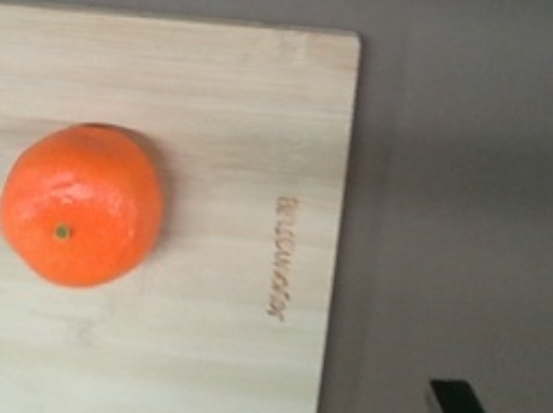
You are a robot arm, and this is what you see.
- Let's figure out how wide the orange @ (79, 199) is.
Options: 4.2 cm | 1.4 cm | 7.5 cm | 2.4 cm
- 7.5 cm
